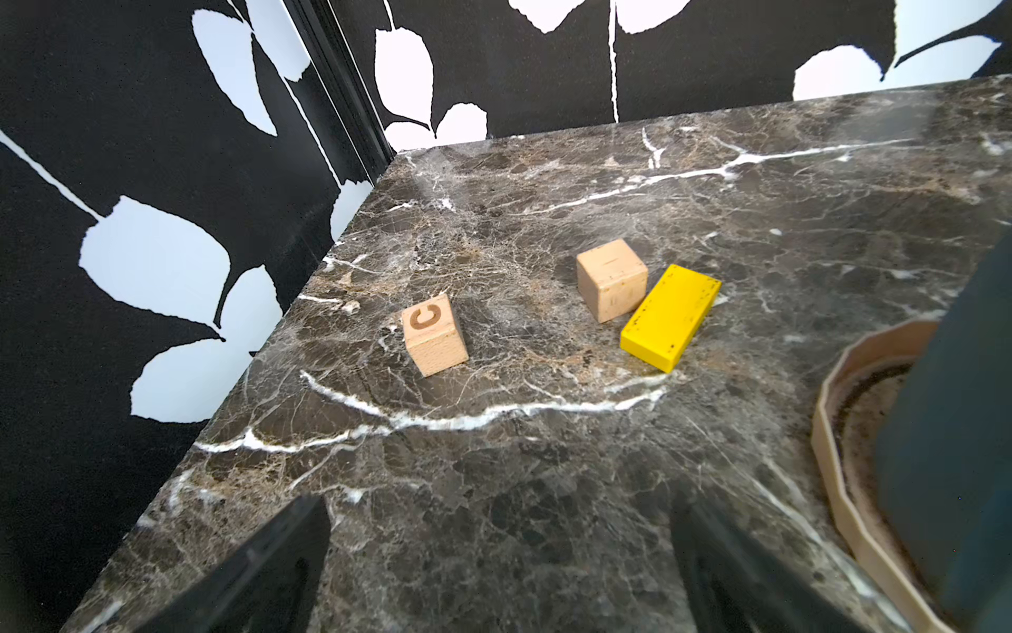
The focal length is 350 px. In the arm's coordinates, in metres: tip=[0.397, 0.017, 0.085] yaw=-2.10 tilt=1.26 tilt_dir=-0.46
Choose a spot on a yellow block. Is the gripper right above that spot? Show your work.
Yellow block: at (659, 333)
Where the gripper would land: (532, 567)
Error right in the picture: about 0.075 m
Error up in the picture: about 0.088 m
Picture right, in the arm's axes = (cos(yaw), sin(yaw)) = (cos(-2.10), sin(-2.10)) = (-0.505, -0.863)
Picture up, in the arm's axes = (-sin(yaw), cos(yaw)) = (0.863, -0.505)
Move = error right * picture right + error up * picture up = 0.075 * (-0.505, -0.863) + 0.088 * (0.863, -0.505) = (0.038, -0.109) m
Target = tip + move = (0.397, 0.017) + (0.038, -0.109) = (0.435, -0.092) m
Length of the move = sqrt(0.038^2 + (-0.109)^2) = 0.115 m
Lined up (within 0.02 m)? 0.115 >= 0.02, so no
